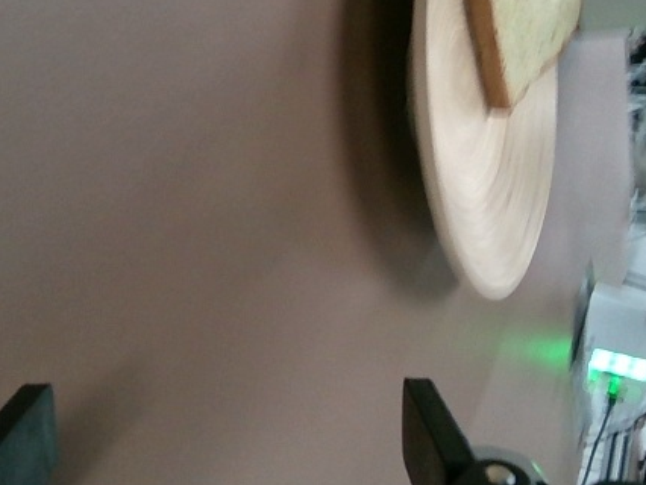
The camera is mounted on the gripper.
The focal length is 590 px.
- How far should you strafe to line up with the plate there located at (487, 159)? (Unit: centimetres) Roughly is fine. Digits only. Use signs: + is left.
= -17
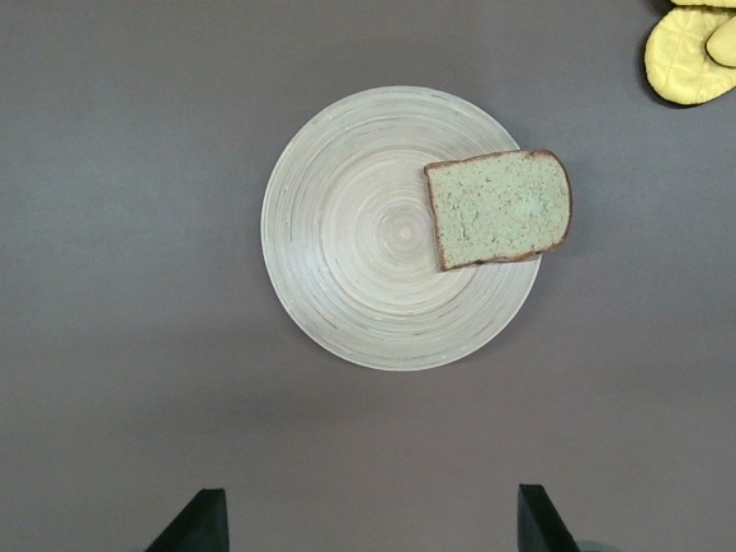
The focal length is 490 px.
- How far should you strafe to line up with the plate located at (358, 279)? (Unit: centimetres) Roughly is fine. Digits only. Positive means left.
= +4
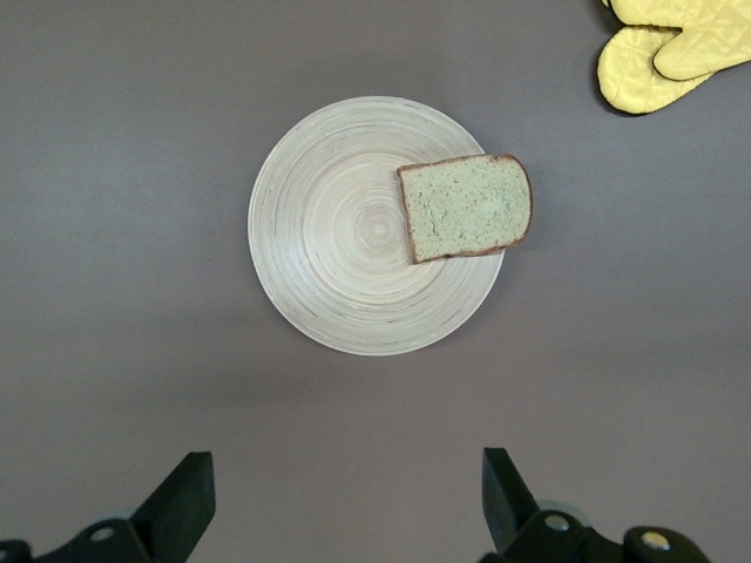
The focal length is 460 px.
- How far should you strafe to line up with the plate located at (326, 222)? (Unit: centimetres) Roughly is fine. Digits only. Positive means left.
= +5
